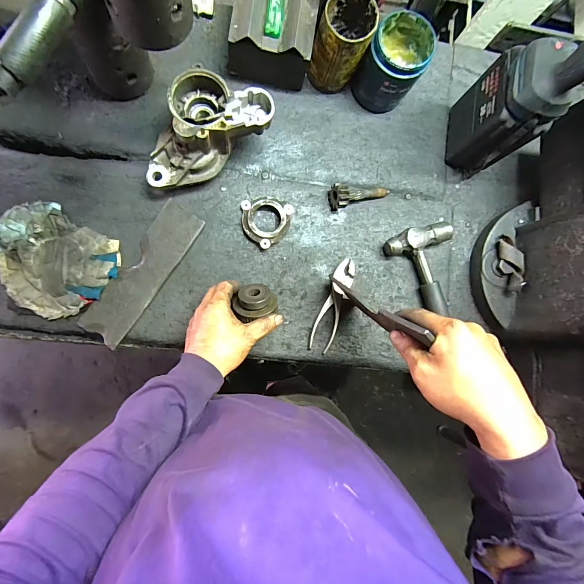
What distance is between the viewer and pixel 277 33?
461 mm

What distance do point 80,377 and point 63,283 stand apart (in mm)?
958

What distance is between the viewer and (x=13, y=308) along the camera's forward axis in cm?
45.4

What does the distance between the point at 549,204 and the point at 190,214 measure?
21.54 inches

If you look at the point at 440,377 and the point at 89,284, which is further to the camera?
the point at 89,284

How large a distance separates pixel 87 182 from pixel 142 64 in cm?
19.0

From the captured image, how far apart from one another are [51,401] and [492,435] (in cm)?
144.2

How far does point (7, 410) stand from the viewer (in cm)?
115.9

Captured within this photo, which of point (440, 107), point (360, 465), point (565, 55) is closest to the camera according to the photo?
point (360, 465)

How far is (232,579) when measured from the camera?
18.4 centimetres

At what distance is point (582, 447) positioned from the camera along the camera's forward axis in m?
0.440

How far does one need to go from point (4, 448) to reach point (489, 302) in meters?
1.448

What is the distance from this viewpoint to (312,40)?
0.475 meters

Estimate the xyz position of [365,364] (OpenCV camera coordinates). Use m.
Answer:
(0.114, 0.113, 0.525)

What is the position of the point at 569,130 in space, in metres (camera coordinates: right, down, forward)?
(0.403, -0.236, 0.502)

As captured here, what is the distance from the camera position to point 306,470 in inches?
10.12

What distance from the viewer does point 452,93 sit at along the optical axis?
596 millimetres

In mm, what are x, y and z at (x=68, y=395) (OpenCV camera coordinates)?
(-853, 394, 1208)

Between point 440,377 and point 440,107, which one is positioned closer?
point 440,377

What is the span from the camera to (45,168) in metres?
0.477

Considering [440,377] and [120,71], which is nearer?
[440,377]

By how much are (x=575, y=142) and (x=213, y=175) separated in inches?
20.61

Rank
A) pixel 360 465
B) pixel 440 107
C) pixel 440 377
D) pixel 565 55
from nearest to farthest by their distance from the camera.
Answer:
pixel 360 465 → pixel 440 377 → pixel 565 55 → pixel 440 107
